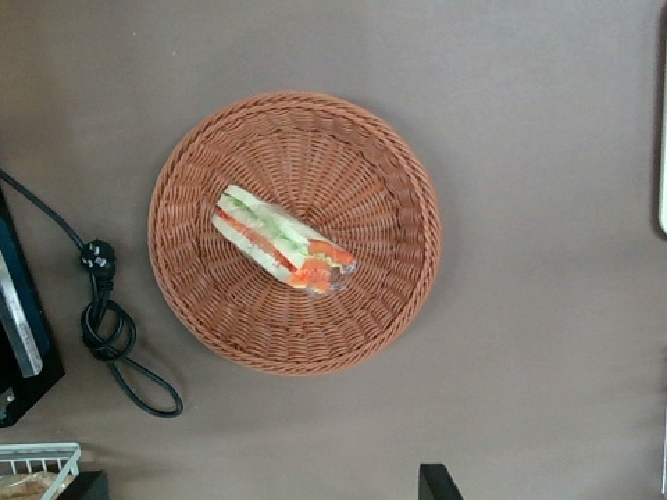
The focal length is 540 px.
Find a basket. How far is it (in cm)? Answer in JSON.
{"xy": [191, 310], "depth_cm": 56.8}
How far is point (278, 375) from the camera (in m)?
0.635
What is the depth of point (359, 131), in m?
0.530
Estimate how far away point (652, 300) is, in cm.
61.4
